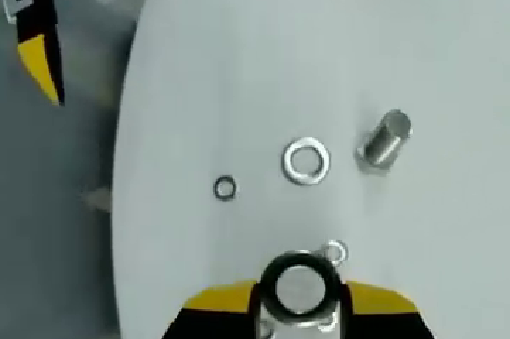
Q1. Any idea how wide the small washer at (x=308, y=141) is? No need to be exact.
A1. approx. 3 centimetres

